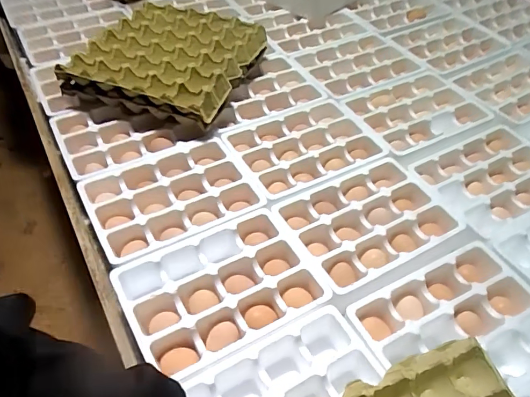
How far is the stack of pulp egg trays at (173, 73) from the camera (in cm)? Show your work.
Edges: (56, 75), (266, 34)
Real span ≈ 40.9 cm
Span in the image = √((266 − 56)² + (75 − 34)²) = 214 px
Focal length ≈ 410 px
Distance = focal length × real span ÷ span in the image = 410 × 40.9 ÷ 214 = 78.4 cm
